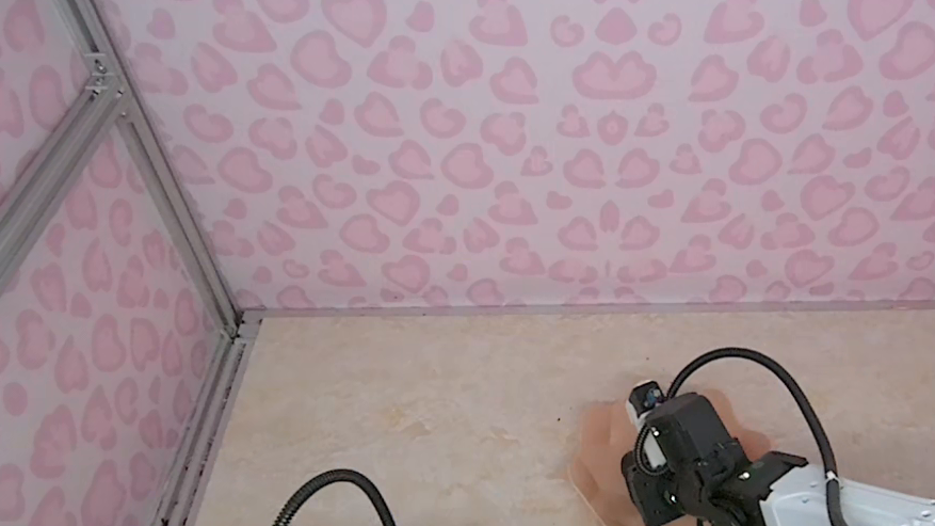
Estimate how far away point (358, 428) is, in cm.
110.1
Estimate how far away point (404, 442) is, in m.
1.090
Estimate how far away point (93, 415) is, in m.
0.947
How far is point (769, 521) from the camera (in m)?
0.666
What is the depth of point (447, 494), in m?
1.015
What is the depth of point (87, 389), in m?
0.944
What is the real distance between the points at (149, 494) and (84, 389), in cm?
19.4
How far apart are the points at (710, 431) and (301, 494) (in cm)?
36.5
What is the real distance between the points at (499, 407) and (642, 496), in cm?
33.4
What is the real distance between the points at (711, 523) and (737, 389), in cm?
45.1
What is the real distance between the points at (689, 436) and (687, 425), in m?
0.012
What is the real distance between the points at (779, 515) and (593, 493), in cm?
35.6
